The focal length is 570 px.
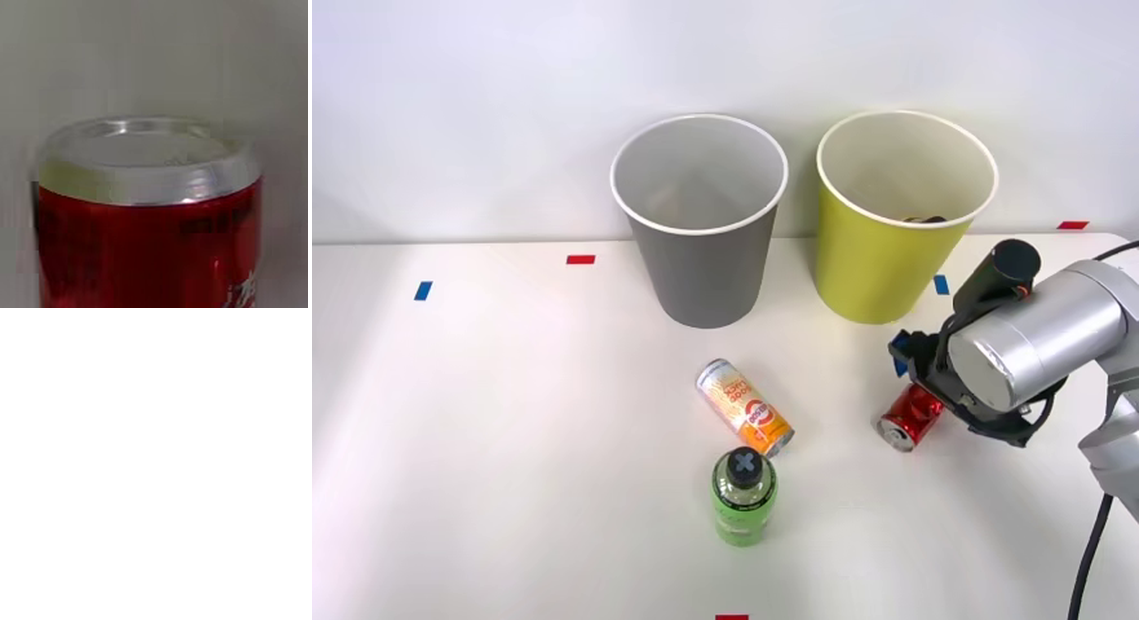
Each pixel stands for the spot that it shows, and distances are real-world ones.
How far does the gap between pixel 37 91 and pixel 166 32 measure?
0.132ft

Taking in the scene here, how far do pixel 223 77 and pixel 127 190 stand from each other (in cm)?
5.4

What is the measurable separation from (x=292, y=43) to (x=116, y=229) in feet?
0.230

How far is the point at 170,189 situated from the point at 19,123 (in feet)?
0.228

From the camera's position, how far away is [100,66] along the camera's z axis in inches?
6.16

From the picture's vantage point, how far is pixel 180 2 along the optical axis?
0.148 metres

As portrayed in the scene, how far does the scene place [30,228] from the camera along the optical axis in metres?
0.174

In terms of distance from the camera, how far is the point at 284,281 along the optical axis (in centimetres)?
16.5

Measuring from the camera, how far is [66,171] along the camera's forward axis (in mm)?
115

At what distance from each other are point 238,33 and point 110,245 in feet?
0.220

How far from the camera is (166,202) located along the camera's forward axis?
11.0cm

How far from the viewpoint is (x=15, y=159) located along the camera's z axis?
168 millimetres

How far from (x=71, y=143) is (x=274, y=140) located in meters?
0.056

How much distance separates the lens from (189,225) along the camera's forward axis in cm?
11.2

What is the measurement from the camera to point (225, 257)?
11.6 cm

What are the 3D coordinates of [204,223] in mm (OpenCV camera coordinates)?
(10, 13, 113)

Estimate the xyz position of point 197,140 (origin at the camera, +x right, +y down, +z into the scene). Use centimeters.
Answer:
(1.2, -0.4, 15.5)

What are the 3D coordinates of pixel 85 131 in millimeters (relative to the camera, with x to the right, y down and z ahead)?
(-19, -7, 161)
